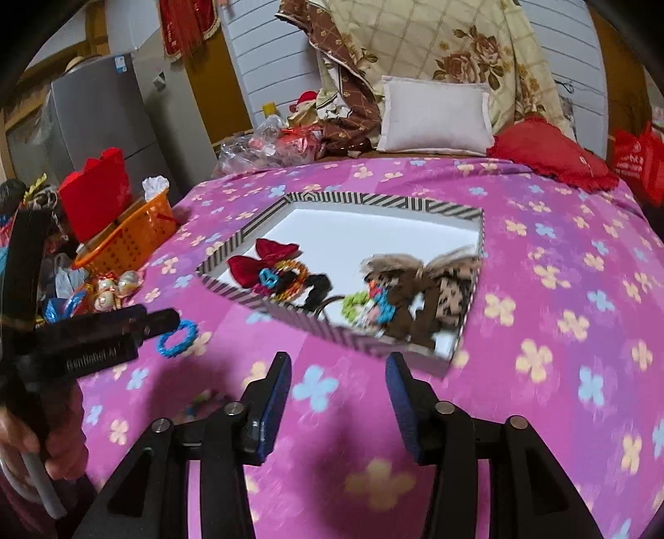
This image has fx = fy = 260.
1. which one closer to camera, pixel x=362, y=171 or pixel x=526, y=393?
pixel x=526, y=393
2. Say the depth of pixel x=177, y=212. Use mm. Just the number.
633
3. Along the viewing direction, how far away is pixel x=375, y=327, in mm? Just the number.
218
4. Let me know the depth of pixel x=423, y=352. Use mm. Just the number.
166
